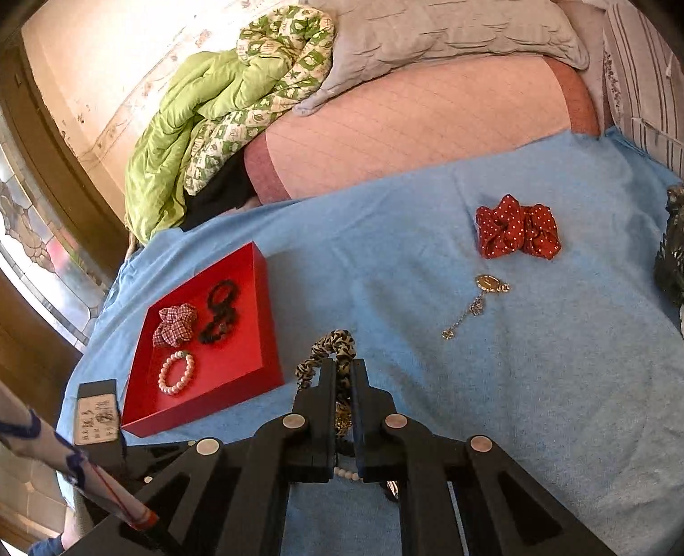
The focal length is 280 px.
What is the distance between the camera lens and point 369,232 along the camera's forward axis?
35.9 centimetres

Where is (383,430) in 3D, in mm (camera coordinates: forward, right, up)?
(72, 12, -45)

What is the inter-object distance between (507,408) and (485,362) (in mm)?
42

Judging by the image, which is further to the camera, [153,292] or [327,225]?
[153,292]

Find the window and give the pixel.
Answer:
(24,236)

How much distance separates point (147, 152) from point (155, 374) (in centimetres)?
63.8

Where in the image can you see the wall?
(132, 43)

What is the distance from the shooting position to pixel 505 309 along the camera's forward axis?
0.673ft

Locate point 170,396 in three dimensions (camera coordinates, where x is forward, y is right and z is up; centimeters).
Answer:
(27.9, -21.9, -14.7)

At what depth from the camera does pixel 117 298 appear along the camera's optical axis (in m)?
0.617

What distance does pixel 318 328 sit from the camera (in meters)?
0.275

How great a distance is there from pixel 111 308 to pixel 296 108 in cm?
69.4

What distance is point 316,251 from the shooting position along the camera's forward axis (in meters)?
0.376

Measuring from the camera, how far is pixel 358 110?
453 millimetres

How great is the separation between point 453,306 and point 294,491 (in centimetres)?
20.5

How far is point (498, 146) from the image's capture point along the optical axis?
1.361ft

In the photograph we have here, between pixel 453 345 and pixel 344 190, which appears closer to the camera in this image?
pixel 453 345

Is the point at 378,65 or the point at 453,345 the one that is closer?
the point at 453,345

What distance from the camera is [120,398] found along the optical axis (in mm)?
308
